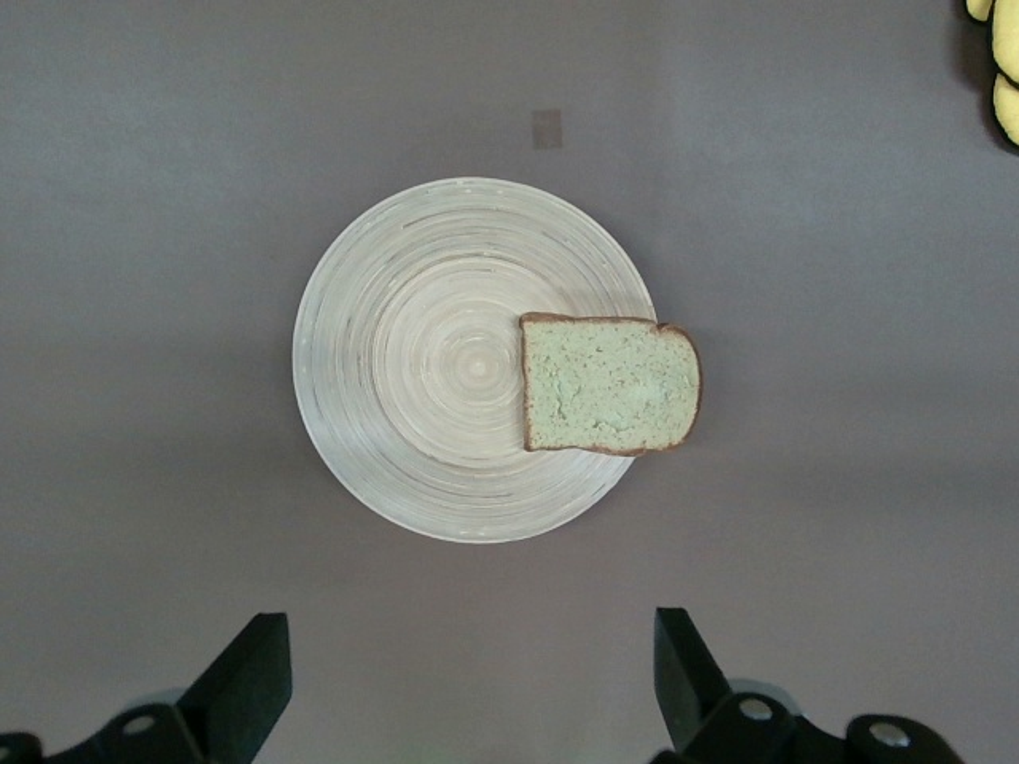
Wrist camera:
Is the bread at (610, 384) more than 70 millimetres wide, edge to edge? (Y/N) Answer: Y
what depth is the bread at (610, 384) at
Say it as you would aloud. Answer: four hundred eighty-nine millimetres
